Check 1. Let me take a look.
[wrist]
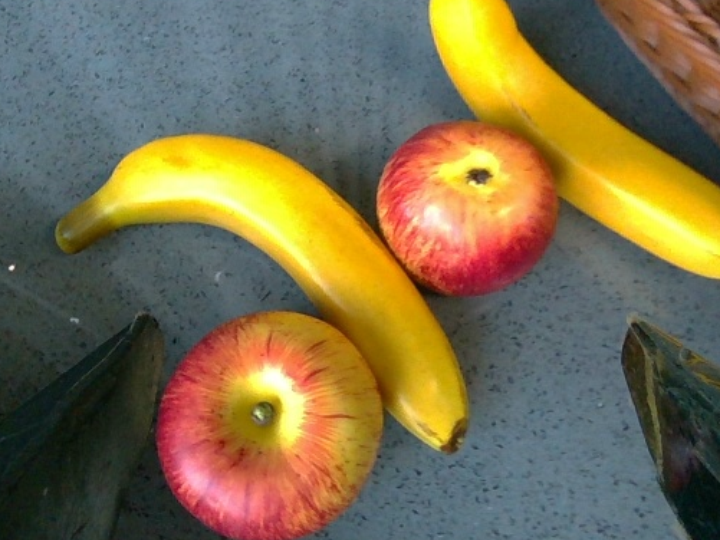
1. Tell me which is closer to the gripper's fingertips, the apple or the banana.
The apple
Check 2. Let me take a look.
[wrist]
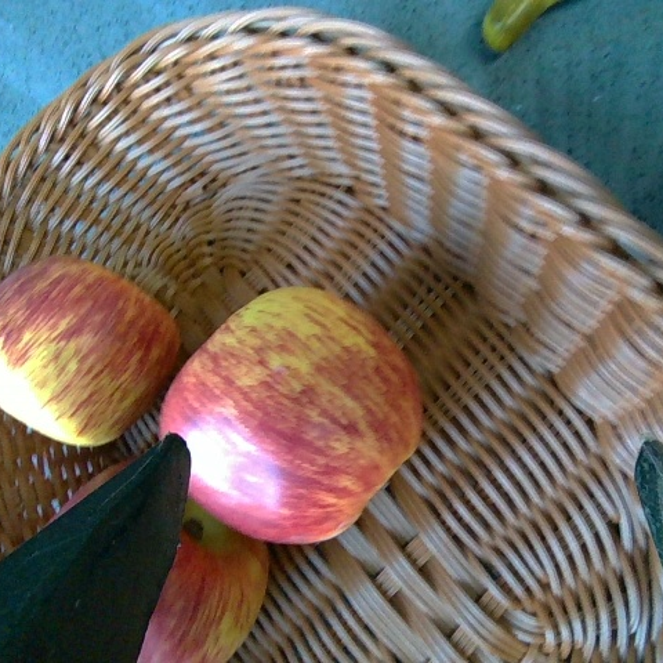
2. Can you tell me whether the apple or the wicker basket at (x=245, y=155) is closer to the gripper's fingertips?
The apple
